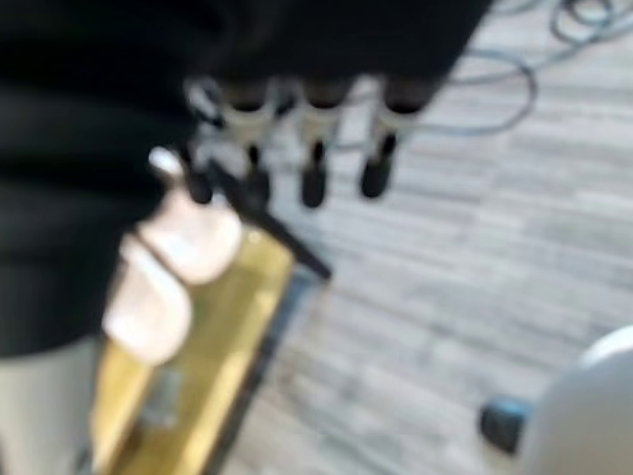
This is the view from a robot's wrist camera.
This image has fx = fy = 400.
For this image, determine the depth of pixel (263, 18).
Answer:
Approximately 7.1cm.
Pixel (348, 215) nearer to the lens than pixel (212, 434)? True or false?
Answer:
False.
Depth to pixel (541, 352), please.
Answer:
Approximately 56.1cm.
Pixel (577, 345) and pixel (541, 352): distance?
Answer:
Approximately 4.3cm.
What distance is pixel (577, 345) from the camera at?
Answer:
Approximately 54.8cm.
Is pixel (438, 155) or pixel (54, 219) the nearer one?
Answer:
Pixel (54, 219).
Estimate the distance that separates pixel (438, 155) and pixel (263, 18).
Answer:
Approximately 73.4cm.
